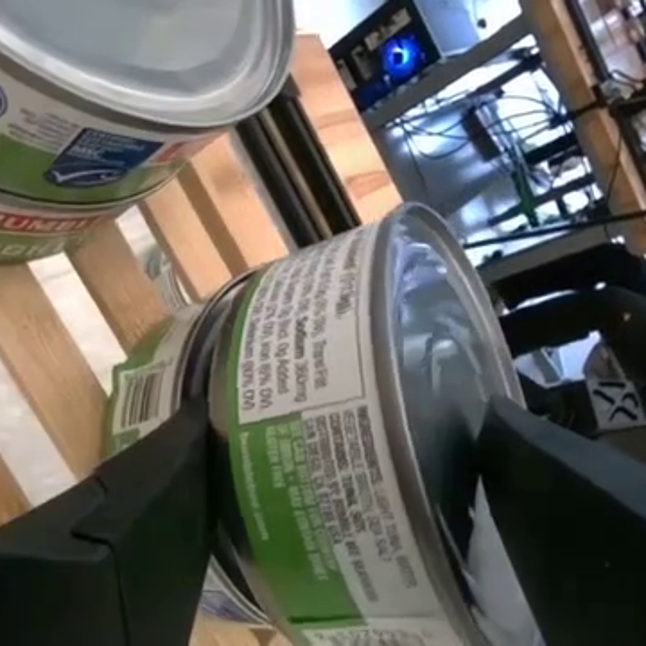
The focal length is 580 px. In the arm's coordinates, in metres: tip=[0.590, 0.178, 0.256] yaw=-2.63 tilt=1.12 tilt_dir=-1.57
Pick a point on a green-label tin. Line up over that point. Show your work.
Green-label tin: pixel (341, 395)
Spot straight below the gripper: (347, 430)
Error right in the picture ≈ -0.023 m
Error up in the picture ≈ -0.007 m (measured parallel to the ground, though from here the point appears above the landing spot)
Picture right, in the arm's axes = (cos(yaw), sin(yaw)) = (cos(-2.63), sin(-2.63)) = (-0.872, -0.490)
Picture up, in the arm's axes = (-sin(yaw), cos(yaw)) = (0.490, -0.872)
Move = error right × picture right + error up × picture up = -0.023 × (-0.872, -0.490) + (-0.007) × (0.490, -0.872) = (0.017, 0.017) m
Goal = tip + move = (0.590, 0.178) + (0.017, 0.017) = (0.607, 0.195) m
Length of the move = √(0.017² + 0.017²) = 0.024 m
Lined up before moving (within 0.02 m)? 0.024 ≥ 0.02, so no
